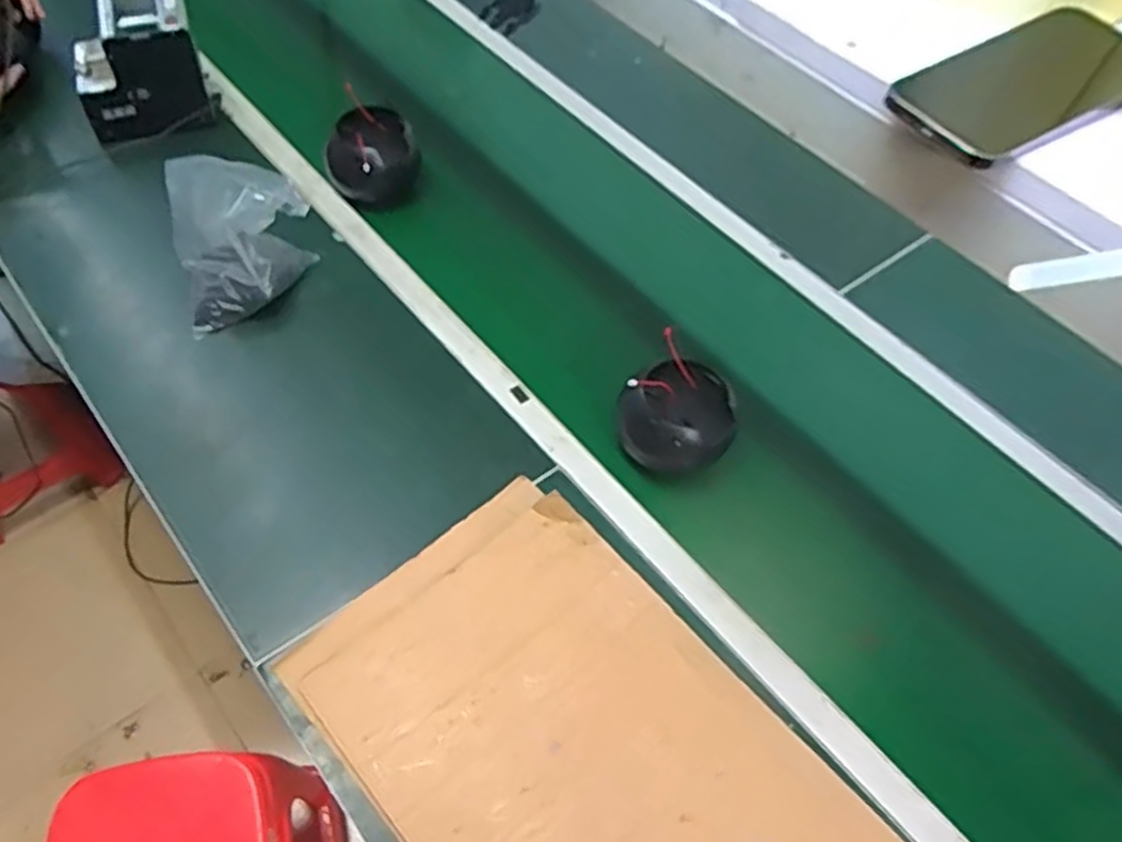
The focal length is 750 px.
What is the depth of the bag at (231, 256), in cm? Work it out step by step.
Opposite edges: (201, 154), (235, 326)
Physical size ≈ 21.6 cm
Apparent size = √((235 − 201)² + (326 − 154)²) = 175 px
Depth = focal length × physical size / apparent size = 750 × 21.6 / 175 = 92.6 cm
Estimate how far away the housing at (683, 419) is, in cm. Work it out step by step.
Opposite edges: (615, 419), (736, 419)
Physical size ≈ 13.5 cm
Apparent size = 736 − 615 = 121 px
Depth = focal length × physical size / apparent size = 750 × 13.5 / 121 = 83.7 cm
